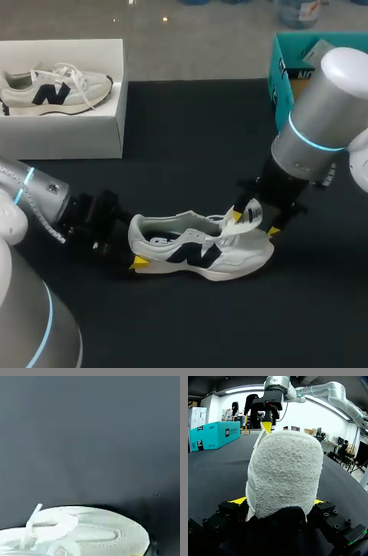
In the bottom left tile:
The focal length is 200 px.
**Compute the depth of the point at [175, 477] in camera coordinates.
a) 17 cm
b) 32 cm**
a

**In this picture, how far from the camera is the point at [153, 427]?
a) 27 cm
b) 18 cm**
b

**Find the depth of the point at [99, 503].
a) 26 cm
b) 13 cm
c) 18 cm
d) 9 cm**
c

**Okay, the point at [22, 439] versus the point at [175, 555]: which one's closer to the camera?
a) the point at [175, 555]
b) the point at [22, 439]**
a

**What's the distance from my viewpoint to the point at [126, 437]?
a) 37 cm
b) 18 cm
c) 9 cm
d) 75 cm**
b

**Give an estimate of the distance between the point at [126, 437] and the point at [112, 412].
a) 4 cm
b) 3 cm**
b

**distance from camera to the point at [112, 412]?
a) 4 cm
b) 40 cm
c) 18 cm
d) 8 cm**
c

